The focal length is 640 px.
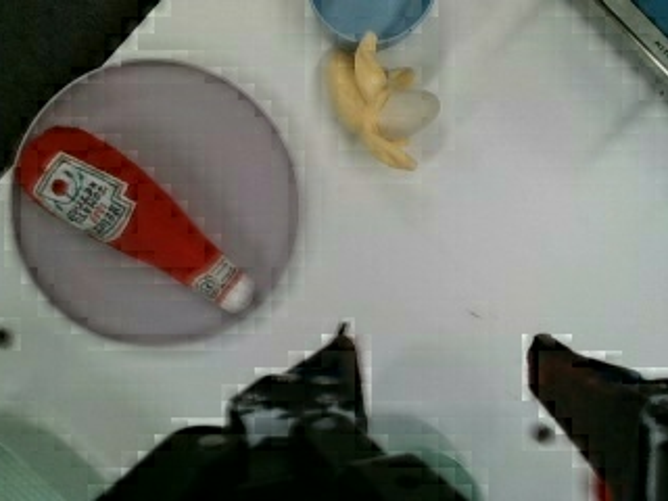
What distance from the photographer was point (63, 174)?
52.7 centimetres

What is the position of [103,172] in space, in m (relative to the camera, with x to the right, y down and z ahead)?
(-0.190, -0.064, 0.531)

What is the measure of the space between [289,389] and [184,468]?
0.118 ft

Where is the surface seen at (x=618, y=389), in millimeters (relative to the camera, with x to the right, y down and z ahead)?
(55, 27, 127)

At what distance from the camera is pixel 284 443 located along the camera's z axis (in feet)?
0.36

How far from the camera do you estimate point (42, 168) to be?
0.53 m

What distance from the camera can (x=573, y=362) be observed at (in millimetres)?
150

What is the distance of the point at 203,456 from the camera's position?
0.360ft

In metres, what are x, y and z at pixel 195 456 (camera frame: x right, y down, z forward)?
(-0.023, 0.035, 0.109)

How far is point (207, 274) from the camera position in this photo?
542mm

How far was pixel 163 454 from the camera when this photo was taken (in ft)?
0.35

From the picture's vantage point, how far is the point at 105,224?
0.53 metres

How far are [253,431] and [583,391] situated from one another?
7.3 cm

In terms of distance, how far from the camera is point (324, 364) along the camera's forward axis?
14.8 cm
